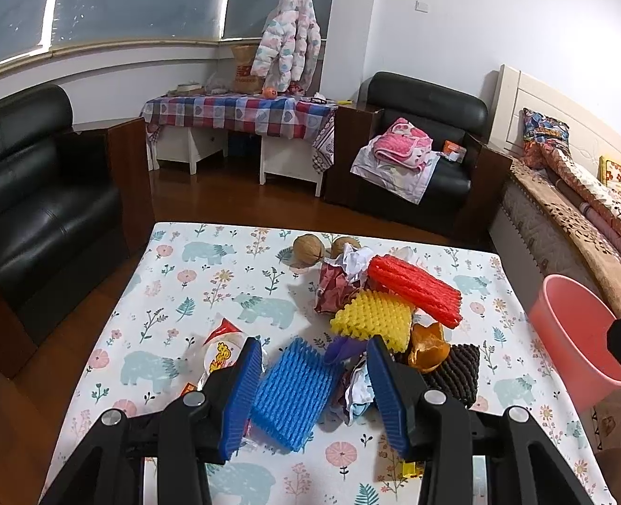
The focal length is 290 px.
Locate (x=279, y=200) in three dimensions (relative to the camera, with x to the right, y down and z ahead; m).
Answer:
(-0.172, -0.288, 1.582)

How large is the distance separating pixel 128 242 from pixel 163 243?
0.818 m

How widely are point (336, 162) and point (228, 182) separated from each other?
70.9 cm

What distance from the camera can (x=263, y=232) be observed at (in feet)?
1.230

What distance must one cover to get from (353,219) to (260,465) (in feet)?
4.540

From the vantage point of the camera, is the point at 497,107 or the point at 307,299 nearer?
the point at 307,299

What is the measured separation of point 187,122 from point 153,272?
63.12 inches

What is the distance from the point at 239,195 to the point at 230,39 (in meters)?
1.494

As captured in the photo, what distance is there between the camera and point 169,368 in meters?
0.214

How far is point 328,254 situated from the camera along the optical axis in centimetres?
36.6

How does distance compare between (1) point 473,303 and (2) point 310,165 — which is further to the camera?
(2) point 310,165

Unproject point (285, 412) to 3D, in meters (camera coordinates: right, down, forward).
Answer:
(-0.017, 0.109, 0.177)

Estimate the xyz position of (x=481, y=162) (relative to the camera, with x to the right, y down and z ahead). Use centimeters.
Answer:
(81.4, -44.6, 117.0)

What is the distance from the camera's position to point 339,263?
0.958 ft

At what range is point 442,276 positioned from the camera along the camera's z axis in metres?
0.361

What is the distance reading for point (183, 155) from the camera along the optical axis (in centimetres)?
174.1

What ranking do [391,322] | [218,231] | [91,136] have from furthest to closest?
1. [91,136]
2. [218,231]
3. [391,322]

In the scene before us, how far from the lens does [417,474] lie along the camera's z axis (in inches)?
6.11

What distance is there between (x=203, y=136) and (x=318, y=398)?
75.76 inches

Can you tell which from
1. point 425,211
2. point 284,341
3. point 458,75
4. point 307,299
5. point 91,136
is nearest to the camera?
point 284,341

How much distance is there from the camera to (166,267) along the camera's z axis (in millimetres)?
315

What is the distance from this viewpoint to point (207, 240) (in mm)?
357
